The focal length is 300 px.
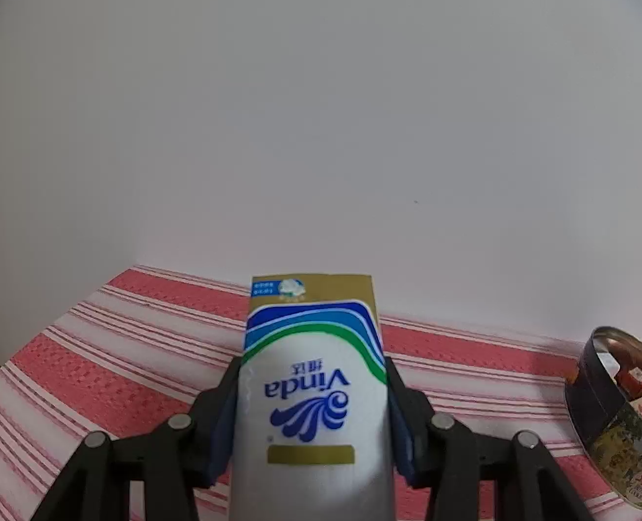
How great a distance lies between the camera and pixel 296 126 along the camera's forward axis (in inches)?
12.94

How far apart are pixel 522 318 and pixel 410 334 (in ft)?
0.627

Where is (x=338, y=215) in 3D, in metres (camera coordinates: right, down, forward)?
(0.022, -0.055, 0.363)

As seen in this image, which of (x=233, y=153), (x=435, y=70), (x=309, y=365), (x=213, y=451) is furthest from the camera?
(x=233, y=153)

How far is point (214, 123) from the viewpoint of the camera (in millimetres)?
335

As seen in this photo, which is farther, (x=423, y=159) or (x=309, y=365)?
(x=423, y=159)

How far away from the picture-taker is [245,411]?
3.44 inches

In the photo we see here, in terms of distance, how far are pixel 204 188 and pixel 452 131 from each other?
31.6cm

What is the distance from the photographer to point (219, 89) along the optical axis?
1.044 ft

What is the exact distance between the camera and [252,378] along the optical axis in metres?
0.095

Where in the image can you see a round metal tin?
(634, 419)

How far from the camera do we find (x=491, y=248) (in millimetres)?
352

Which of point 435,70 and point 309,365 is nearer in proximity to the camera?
point 309,365

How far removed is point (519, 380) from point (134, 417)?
43.3 cm

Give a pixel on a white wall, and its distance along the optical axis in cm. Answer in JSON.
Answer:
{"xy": [320, 125], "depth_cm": 32.5}

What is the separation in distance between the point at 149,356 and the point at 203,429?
0.812 ft

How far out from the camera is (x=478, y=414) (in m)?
0.252

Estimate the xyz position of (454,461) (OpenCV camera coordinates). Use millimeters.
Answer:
(34, 50, 58)

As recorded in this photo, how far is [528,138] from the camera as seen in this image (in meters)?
0.290

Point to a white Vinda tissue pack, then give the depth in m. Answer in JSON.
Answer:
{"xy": [313, 409], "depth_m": 0.086}

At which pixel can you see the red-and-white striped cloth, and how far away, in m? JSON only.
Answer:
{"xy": [100, 345], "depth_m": 0.258}
